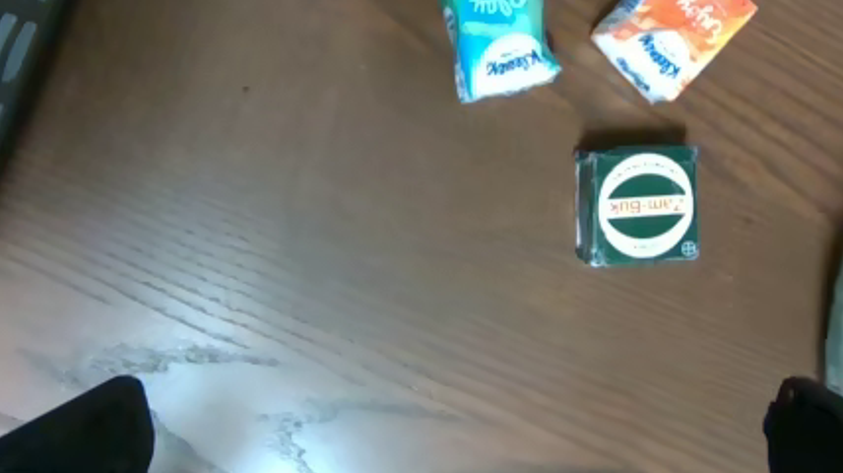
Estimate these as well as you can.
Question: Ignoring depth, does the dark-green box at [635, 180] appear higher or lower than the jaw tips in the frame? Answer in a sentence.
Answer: In the frame, the dark-green box at [635, 180] appears higher than the jaw tips.

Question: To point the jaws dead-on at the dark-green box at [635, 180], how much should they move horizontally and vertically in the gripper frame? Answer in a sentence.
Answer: Move 0.096 meters to the right and 0.073 meters down.

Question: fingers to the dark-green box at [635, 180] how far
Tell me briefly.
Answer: Approximately 0.266 meters.

